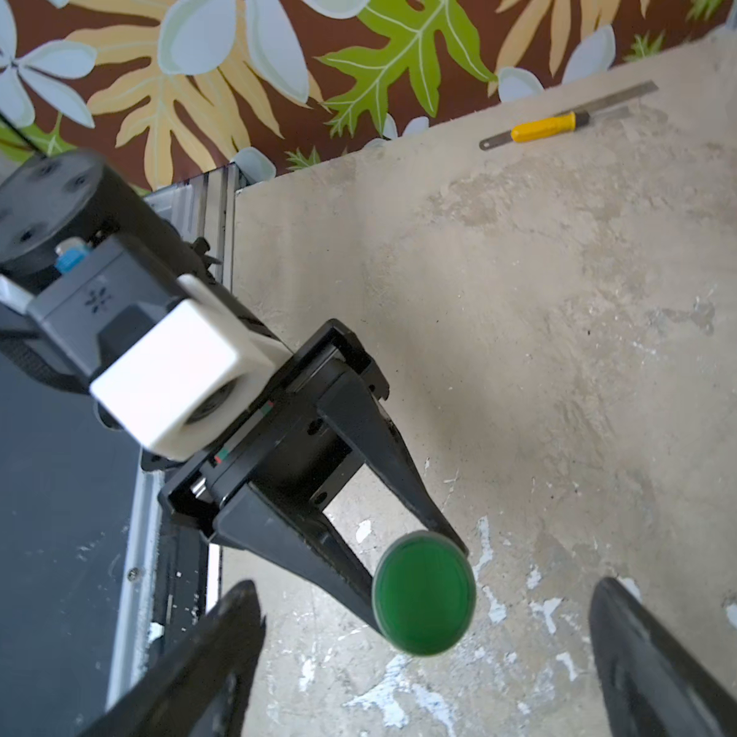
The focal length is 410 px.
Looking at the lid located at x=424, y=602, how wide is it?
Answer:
The lid located at x=424, y=602: about 3.3 cm.
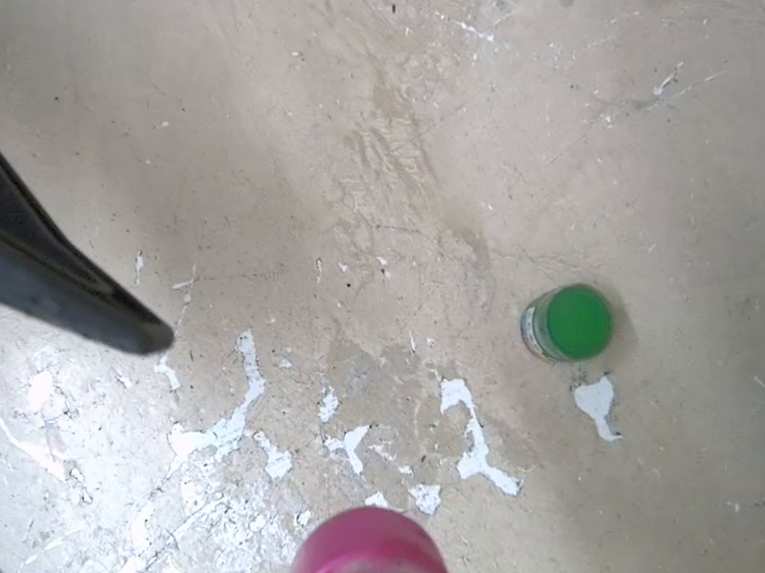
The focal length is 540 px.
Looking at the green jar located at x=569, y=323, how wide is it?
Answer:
The green jar located at x=569, y=323: about 4.1 cm.
